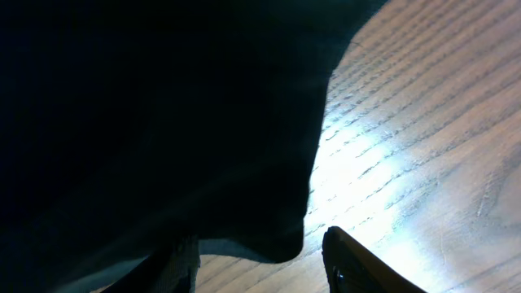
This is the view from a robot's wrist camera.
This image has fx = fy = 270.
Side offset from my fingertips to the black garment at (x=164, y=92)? The left-right offset of the black garment at (x=164, y=92) with respect to the end effector is 1.2 inches to the left.
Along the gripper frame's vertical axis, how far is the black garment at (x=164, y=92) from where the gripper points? Relative to where the jaws point in the wrist view, the black garment at (x=164, y=92) is 2.0 inches up.
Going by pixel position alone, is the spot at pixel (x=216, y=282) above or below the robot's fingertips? In the image, the spot at pixel (x=216, y=282) is below the robot's fingertips.
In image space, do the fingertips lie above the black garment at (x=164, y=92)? No.
